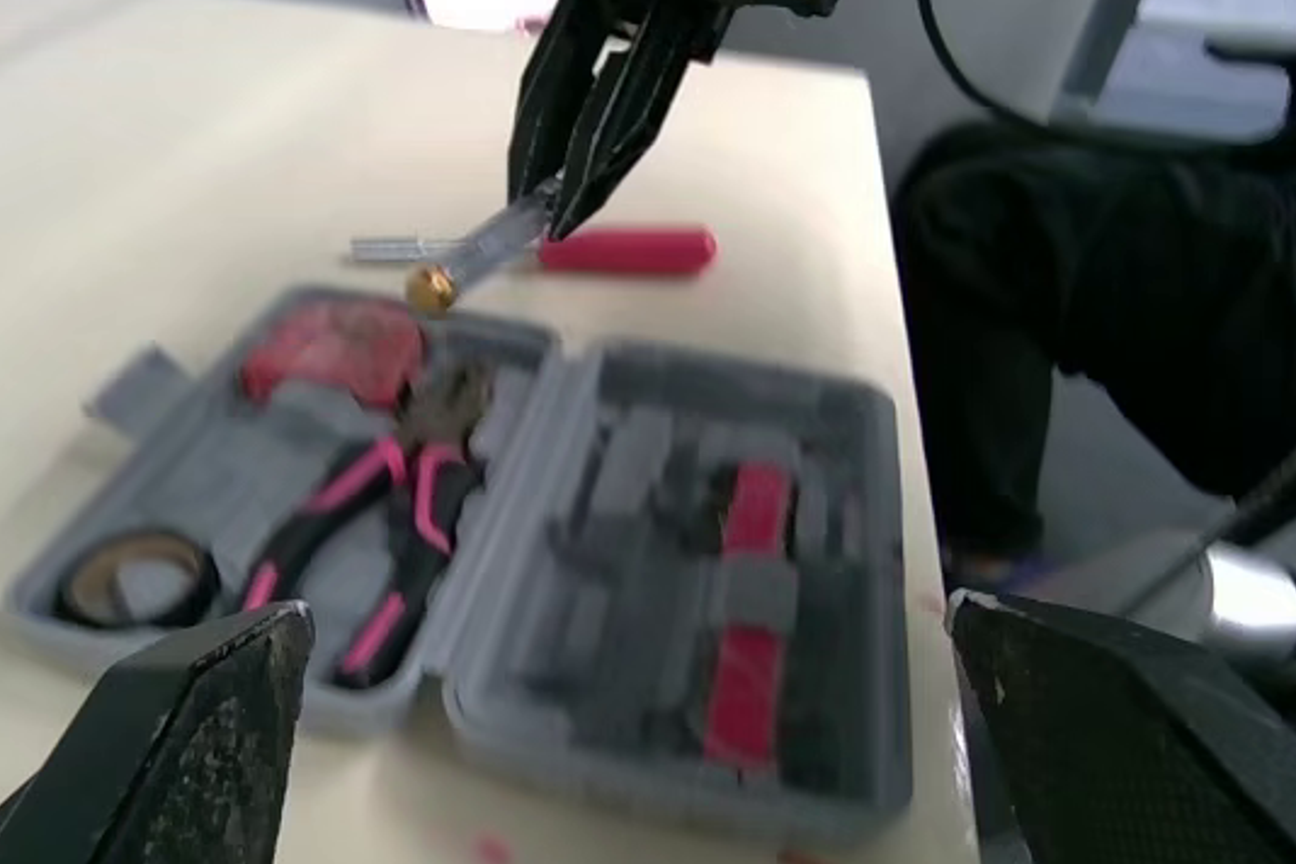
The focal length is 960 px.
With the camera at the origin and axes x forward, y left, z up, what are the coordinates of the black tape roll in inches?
[10.5, 5.2, -0.7]
